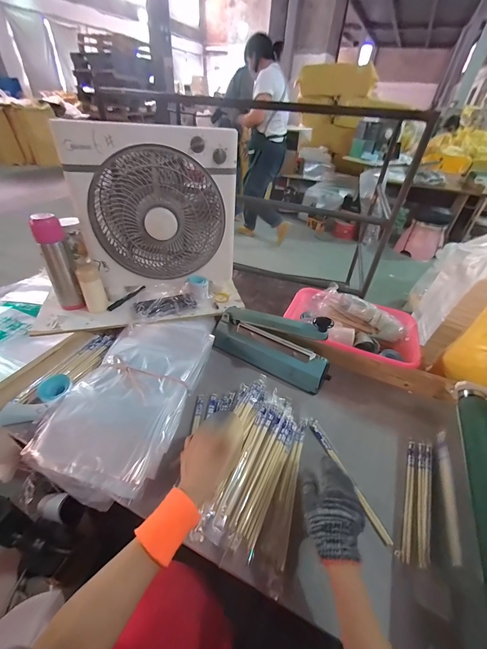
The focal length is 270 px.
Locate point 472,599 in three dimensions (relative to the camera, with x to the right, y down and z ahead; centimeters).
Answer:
(30.5, 36.6, 36.5)

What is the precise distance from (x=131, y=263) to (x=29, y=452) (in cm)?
49.7

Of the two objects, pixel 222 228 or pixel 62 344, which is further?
pixel 222 228

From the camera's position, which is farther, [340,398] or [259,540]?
[340,398]

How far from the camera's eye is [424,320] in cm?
108.9

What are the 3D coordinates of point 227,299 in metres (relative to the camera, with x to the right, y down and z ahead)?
(-0.048, -0.075, 0.828)

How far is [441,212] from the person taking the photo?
7.504ft

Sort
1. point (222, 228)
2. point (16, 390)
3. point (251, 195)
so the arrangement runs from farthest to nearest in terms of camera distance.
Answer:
1. point (251, 195)
2. point (222, 228)
3. point (16, 390)

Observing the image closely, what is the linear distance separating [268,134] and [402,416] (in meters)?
2.14

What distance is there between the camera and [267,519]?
443 mm

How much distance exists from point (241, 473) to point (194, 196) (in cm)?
64.5

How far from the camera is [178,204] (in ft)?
2.34

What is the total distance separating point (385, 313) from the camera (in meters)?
0.82

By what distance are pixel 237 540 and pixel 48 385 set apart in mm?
471

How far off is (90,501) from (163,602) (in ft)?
0.67

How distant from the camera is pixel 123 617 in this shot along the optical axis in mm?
324

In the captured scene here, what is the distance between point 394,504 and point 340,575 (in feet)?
0.66

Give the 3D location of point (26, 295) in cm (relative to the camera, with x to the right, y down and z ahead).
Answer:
(-81.1, -11.0, 102.6)

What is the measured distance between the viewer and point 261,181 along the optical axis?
223.3cm

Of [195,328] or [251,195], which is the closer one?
[195,328]

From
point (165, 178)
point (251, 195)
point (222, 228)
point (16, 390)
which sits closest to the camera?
point (16, 390)

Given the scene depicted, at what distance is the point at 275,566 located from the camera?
0.41 metres

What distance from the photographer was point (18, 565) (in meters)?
0.71
